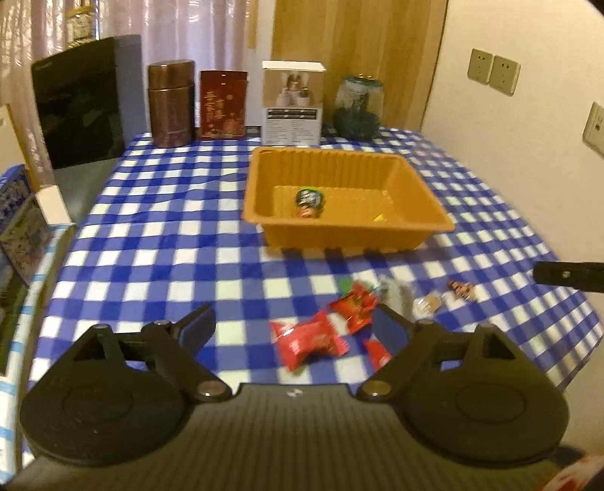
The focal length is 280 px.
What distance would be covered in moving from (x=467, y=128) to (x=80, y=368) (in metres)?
0.861

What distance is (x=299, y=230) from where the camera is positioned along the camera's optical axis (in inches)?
13.17

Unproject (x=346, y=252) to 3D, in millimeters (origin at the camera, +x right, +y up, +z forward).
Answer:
(69, -19, 374)

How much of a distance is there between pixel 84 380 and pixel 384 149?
723 mm

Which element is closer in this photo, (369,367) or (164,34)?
(369,367)

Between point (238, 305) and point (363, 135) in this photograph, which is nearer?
point (238, 305)

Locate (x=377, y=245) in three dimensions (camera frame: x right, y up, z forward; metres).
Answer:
(0.113, -0.009, 0.373)

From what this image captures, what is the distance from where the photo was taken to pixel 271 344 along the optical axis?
262 mm

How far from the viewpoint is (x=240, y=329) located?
0.271 meters

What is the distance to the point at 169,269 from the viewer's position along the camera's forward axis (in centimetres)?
31.7

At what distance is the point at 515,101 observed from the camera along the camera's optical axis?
1.480 ft

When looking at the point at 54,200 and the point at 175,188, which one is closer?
the point at 175,188

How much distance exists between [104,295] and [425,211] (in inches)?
17.59

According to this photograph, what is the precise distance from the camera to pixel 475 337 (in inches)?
2.99

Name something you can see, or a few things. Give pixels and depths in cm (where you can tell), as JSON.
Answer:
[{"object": "orange tray", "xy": [261, 181]}, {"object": "red packet", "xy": [308, 340], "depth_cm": 24.1}]

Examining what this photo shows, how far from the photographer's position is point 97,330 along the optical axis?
0.257 feet

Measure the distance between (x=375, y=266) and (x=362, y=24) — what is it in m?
0.642

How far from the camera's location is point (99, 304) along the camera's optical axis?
260mm
